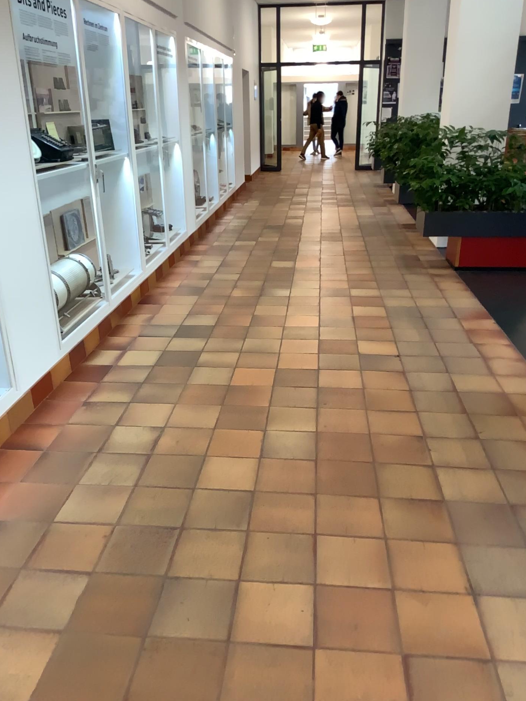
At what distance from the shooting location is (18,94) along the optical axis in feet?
9.28

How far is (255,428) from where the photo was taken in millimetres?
2936

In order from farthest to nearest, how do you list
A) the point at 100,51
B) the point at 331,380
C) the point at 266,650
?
1. the point at 100,51
2. the point at 331,380
3. the point at 266,650

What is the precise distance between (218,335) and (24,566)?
2281mm

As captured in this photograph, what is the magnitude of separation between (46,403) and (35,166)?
1364mm

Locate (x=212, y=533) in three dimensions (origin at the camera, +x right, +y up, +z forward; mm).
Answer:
(-187, -681, 2234)

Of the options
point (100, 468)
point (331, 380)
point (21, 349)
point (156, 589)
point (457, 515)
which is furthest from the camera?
point (331, 380)

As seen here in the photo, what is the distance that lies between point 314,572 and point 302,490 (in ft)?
1.54

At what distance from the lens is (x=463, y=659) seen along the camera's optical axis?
1711mm

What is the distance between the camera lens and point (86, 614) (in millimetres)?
1875

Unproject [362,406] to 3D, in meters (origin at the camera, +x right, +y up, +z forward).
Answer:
(0.52, -0.29, 3.13)

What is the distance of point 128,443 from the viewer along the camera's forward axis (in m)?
2.83

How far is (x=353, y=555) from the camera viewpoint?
2104mm

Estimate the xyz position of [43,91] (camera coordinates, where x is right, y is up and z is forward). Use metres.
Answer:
(-1.48, 1.76, 4.01)

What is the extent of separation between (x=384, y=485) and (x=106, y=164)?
282cm

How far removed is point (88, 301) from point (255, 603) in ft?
8.37

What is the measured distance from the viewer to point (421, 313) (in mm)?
4464

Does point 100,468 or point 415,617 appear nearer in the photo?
point 415,617

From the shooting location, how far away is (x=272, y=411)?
3091 mm

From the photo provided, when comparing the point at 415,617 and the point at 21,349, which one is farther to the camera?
the point at 21,349

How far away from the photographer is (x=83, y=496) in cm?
245

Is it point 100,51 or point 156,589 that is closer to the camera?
point 156,589

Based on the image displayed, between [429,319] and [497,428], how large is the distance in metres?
1.58
